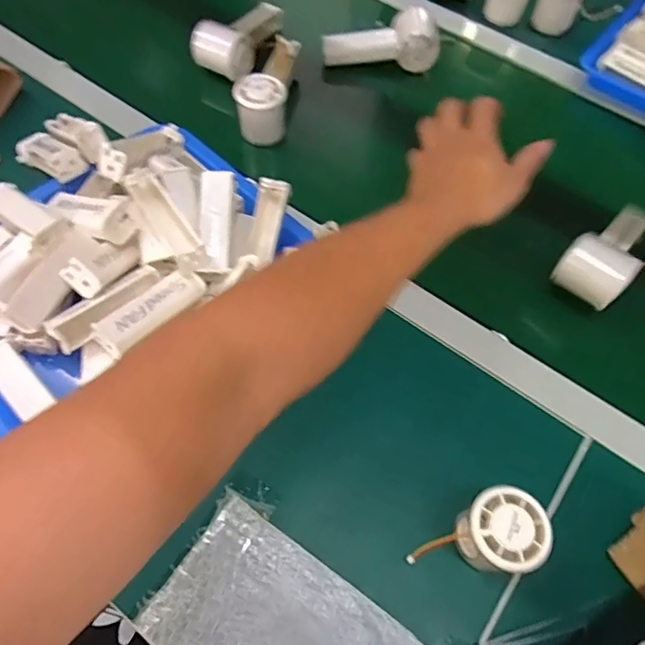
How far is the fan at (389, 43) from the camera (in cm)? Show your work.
Edges: (321, 38), (440, 38)
True size ≈ 15.9 cm
Size in the image = 440 - 321 = 119 px
Focal length ≈ 500 px
Depth = focal length * true size / size in the image = 500 * 15.9 / 119 = 66.8 cm
